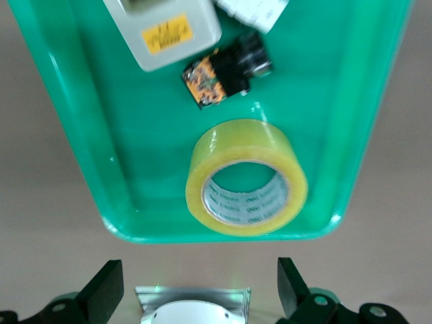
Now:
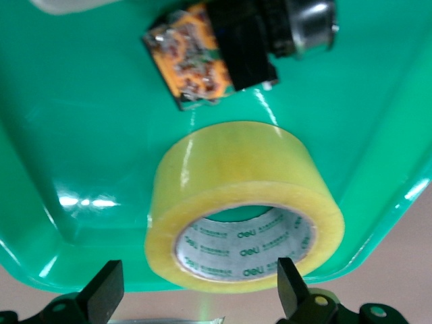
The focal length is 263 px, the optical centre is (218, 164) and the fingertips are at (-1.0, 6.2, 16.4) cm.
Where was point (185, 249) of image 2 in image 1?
[210, 200]
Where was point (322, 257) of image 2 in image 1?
[297, 204]
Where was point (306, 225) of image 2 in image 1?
[281, 178]
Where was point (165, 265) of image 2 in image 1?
[197, 207]
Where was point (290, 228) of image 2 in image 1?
[278, 190]
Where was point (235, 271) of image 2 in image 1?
[243, 219]
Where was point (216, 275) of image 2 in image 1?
[229, 221]
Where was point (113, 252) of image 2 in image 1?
[164, 216]
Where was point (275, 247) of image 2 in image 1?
[270, 204]
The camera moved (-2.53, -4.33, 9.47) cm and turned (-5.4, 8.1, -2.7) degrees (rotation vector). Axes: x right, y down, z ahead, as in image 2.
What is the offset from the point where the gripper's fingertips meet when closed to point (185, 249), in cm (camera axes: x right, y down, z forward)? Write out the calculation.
Match in image 1: (210, 200)
Lens distortion: small
Without the rotation = (210, 200) rotated by (5.4, -8.1, 2.7) degrees = (171, 174)
Shift in y = 174 - 249 = -75 px
Pixels from centre = 174 - 164 = 10 px
Depth = (focal length · move down - pixels from centre · move ahead) / shift = (263 · (-4.33) - 10 · 9.47) / (-75) = (-1138.79 - 94.7) / (-75) = -1233.49 / (-75) = 16.4 cm
Right of the camera = (x - centre x) · depth / focal length = (185 - 218) · 16.4 / 263 = -2.1 cm
Down from the camera = (y - centre y) · depth / focal length = (249 - 164) · 16.4 / 263 = 5.3 cm
Offset = (right, down, depth) - fingertips = (-2.1, 5.3, 16.4) - (-1.0, 6.2, 16.4) = (-1.1, -0.9, 0.0) cm
Between the fingers? yes
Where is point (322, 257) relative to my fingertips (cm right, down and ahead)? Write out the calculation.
Match in image 1: (297, 204)
Lens distortion: small
Without the rotation = (297, 204) rotated by (5.4, -8.1, 2.7) degrees = (256, 181)
Shift in y = 181 - 257 = -76 px
Pixels from centre = 181 - 164 = 17 px
Depth = (focal length · move down - pixels from centre · move ahead) / shift = (263 · (-4.33) - 17 · 9.47) / (-76) = (-1138.79 - 160.99) / (-76) = -1299.78 / (-76) = 17.1 cm
Right of the camera = (x - centre x) · depth / focal length = (322 - 218) · 17.1 / 263 = 6.8 cm
Down from the camera = (y - centre y) · depth / focal length = (257 - 164) · 17.1 / 263 = 6.0 cm
Offset = (right, down, depth) - fingertips = (6.8, 6.0, 17.1) - (-1.0, 6.2, 16.4) = (7.8, -0.2, 0.7) cm
Between the fingers? no
